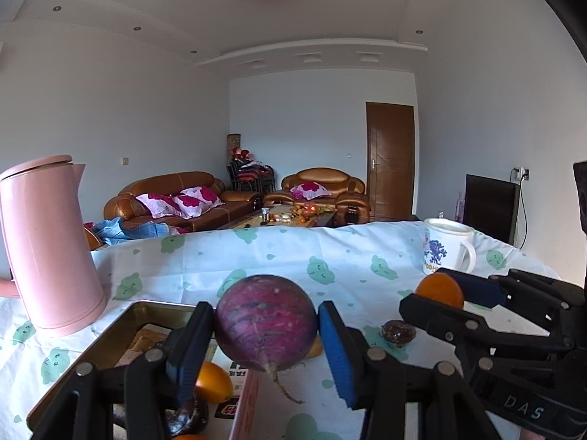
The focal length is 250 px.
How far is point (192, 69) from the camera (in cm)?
320.7
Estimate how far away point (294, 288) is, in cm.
11.4
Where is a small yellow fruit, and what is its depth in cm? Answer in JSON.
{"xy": [214, 388], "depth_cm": 16.6}
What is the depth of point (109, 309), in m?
0.30
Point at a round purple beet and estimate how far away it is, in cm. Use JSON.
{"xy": [266, 318], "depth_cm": 10.1}
